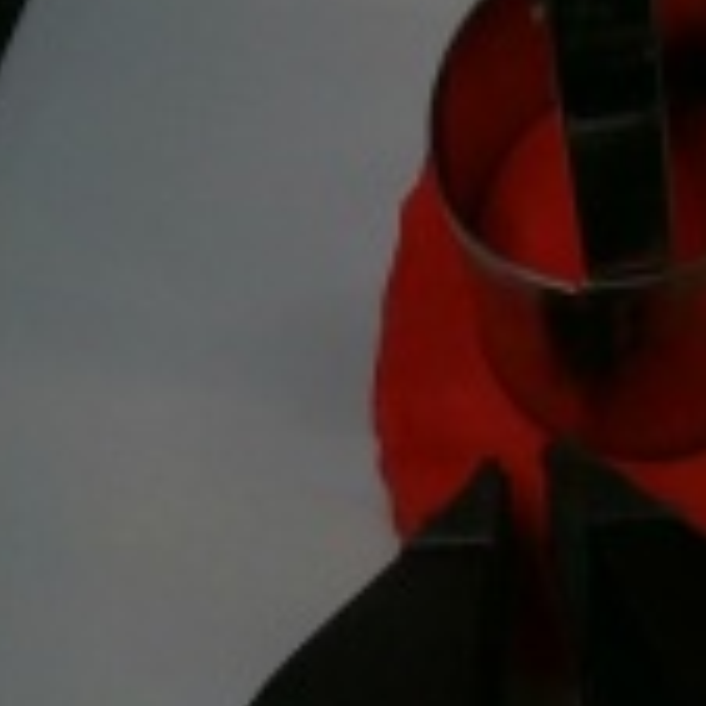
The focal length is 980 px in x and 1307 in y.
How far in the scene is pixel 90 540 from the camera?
186mm

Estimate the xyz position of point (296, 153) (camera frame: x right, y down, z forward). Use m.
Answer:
(-0.011, -0.032, 0.213)

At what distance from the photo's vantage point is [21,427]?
0.20 metres

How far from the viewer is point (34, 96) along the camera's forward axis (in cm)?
24.0

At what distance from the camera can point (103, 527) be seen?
0.19 metres

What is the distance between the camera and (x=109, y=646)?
0.18 meters

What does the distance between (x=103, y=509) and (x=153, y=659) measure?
1.02 inches

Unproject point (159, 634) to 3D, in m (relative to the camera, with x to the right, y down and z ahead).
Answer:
(-0.032, 0.036, 0.175)

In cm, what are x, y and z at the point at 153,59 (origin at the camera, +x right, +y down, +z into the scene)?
(-4.5, -5.1, 23.6)

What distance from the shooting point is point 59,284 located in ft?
0.70

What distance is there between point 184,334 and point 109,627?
0.150ft

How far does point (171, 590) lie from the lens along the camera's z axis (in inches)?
7.00

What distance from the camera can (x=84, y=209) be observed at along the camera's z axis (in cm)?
22.2

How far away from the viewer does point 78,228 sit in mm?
220

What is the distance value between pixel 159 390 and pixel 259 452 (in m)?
0.02

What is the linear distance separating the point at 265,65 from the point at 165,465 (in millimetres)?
76
